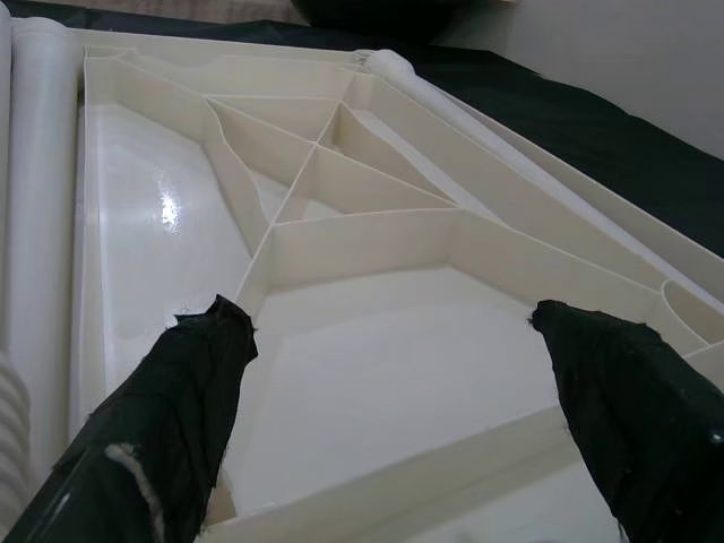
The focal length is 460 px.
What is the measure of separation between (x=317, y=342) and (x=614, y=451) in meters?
0.129

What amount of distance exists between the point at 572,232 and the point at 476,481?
6.81 inches

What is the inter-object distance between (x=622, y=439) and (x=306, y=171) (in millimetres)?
211

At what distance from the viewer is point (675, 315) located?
0.206 meters

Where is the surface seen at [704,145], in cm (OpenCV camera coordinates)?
(43.4, -16.7, 60.4)

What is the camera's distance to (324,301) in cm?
21.1

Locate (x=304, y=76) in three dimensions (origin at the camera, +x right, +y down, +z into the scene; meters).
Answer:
(-0.062, -0.187, 0.438)

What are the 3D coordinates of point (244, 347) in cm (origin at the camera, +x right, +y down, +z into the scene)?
(-2.7, 1.6, 9.8)

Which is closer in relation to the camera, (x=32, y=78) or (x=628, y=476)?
(x=628, y=476)

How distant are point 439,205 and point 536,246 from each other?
5.3 cm

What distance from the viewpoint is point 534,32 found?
2.652 feet

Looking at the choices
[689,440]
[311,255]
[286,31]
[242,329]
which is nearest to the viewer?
[689,440]

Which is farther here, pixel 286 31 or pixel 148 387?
pixel 286 31

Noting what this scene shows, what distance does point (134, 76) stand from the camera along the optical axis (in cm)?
33.5

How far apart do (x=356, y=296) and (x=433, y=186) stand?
0.322 ft

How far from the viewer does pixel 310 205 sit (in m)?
0.268

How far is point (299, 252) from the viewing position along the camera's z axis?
209 millimetres

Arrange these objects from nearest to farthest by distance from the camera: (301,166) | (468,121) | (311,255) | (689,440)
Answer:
(689,440)
(311,255)
(301,166)
(468,121)

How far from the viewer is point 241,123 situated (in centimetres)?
29.1

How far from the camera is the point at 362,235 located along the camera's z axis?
220mm

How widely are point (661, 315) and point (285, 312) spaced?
0.160m

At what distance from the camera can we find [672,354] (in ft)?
0.240

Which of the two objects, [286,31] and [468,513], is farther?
[286,31]
